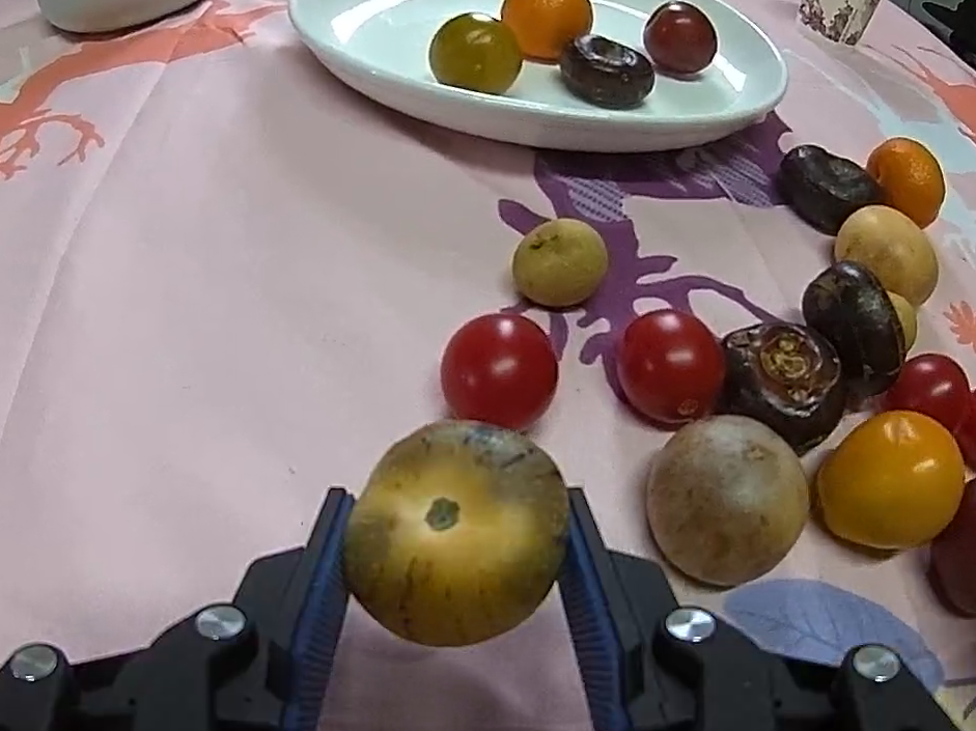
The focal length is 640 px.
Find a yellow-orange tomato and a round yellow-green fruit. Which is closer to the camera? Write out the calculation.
Yellow-orange tomato: pixel (889, 477), depth ≈ 13.0 cm
Round yellow-green fruit: pixel (453, 533), depth ≈ 9.6 cm
Compare the depths: 9.6 < 13.0
Answer: round yellow-green fruit
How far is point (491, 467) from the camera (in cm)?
10.3
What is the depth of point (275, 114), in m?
0.255
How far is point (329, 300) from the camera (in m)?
0.191
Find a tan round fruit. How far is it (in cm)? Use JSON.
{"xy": [728, 501], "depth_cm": 12.6}
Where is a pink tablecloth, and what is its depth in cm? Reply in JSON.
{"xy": [91, 328], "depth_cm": 17.5}
